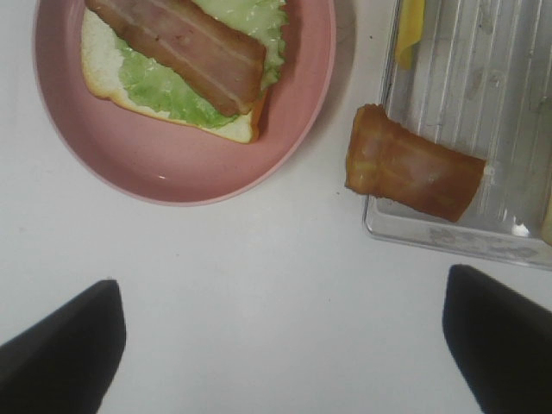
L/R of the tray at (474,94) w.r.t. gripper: right
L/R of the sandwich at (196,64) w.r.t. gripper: left
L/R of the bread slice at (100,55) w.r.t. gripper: left
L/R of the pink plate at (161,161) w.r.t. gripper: left
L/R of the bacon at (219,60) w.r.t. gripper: left
